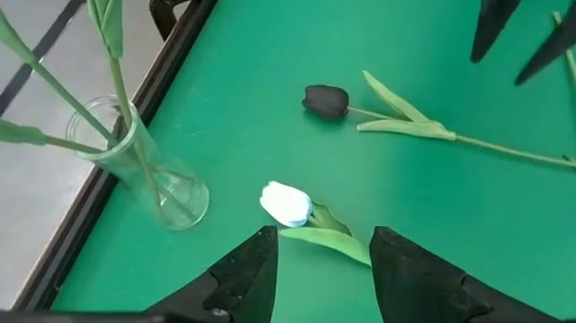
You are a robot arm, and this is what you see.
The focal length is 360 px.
depth order the spot at column 452, row 196 vs the spot at column 443, row 76 - farther: the spot at column 443, row 76
camera range gap the spot at column 27, row 11 over the spot at column 529, row 180: 1.686 m
the spot at column 460, row 37 distance to camera: 0.435 m
